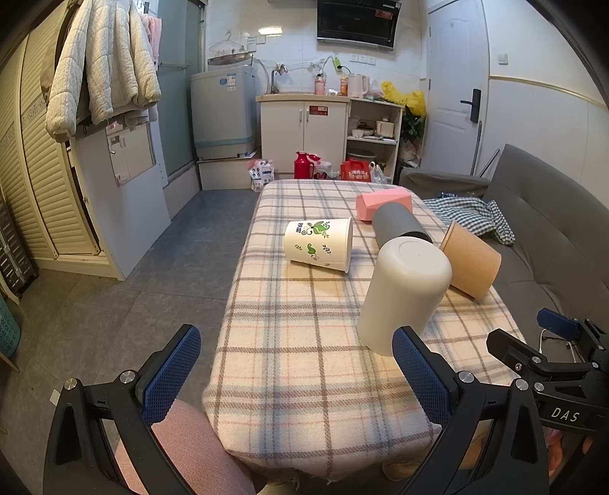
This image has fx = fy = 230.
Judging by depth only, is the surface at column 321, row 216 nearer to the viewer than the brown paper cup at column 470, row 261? no
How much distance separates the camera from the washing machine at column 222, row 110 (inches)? ~60.1in
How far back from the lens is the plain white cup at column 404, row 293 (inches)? ~6.5in
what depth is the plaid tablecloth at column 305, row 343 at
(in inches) ~8.9in
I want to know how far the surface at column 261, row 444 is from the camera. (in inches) ~5.6in
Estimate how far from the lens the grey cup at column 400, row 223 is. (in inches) ~11.5in
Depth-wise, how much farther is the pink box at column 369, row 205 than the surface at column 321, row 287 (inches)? ~3.9in
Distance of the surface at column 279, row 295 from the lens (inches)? ~10.9in
